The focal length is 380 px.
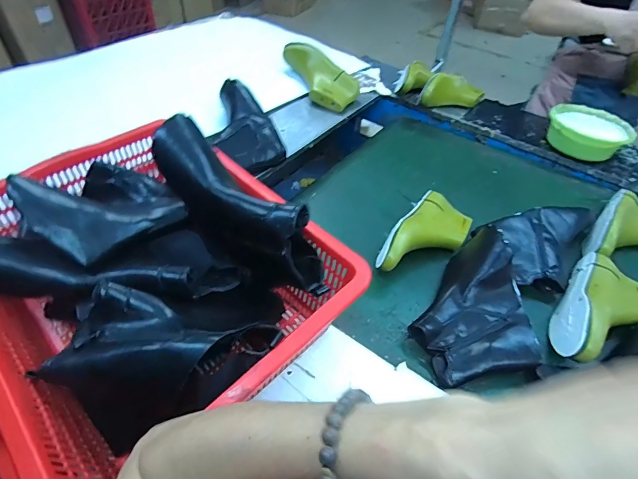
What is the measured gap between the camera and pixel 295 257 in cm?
48.3

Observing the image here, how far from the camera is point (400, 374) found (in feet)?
1.693

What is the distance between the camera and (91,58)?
128.3cm

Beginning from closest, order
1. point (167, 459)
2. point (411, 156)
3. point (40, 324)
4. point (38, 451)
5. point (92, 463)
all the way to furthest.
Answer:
point (167, 459) < point (38, 451) < point (92, 463) < point (40, 324) < point (411, 156)

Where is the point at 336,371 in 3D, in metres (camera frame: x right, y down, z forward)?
(0.023, 0.178, 0.511)

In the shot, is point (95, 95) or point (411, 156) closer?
point (411, 156)

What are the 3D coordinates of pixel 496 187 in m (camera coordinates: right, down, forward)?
(0.426, -0.126, 0.906)

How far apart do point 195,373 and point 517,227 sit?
63.0 cm

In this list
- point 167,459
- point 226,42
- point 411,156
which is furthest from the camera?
point 226,42

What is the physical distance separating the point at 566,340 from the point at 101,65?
155.0cm

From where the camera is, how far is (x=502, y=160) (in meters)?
0.973

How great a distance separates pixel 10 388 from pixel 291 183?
1.009 meters

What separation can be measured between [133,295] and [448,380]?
43.5 centimetres

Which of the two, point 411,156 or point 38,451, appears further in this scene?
point 411,156

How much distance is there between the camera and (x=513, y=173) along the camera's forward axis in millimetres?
946

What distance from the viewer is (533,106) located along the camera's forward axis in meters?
1.208

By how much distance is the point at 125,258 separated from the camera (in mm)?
490

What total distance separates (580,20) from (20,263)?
124.1 centimetres

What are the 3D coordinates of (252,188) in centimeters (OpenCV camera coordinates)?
(-9.6, -7.4, 54.5)

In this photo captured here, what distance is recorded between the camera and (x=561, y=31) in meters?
0.993

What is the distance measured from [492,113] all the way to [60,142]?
138.4 cm

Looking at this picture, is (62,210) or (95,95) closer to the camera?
(62,210)

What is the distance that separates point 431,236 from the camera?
68.9 centimetres
